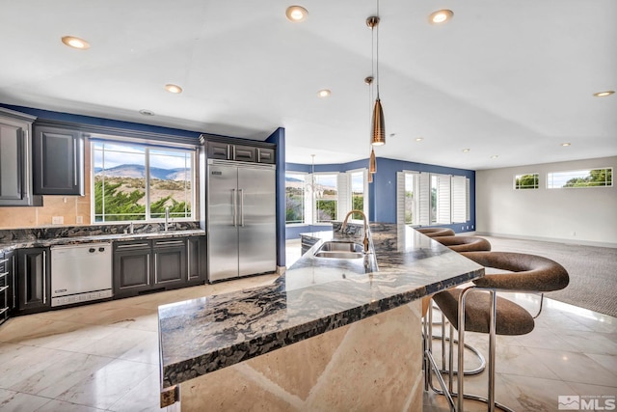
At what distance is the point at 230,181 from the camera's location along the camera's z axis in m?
4.04

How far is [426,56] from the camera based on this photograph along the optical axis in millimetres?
2412

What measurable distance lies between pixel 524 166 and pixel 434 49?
852 centimetres

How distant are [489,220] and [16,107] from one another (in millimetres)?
12076

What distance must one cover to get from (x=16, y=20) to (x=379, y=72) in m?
3.03

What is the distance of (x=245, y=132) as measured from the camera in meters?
4.55

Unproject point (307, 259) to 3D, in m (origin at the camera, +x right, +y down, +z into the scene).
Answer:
(-0.01, 0.33, 1.55)

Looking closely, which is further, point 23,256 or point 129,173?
point 129,173

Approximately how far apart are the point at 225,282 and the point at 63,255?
2.01m

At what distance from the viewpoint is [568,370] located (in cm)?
189

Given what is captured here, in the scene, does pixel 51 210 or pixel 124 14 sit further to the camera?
pixel 51 210

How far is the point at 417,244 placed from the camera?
1837mm

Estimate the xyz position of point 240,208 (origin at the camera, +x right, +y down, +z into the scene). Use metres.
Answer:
(-1.12, 0.05, 4.11)

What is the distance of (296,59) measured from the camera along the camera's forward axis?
2.45 meters

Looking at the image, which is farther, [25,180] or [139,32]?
[25,180]

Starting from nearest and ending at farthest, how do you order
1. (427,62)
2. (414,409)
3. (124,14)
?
(414,409)
(124,14)
(427,62)

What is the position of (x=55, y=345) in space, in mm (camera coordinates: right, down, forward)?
(-2286, 1263, 2262)

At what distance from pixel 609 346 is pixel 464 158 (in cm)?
596

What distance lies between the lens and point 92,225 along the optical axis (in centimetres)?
357

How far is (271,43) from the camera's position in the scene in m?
2.21

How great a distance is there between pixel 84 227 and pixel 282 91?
3.35m

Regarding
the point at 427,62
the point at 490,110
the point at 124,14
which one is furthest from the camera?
the point at 490,110

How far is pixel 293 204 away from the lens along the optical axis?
26.7 ft
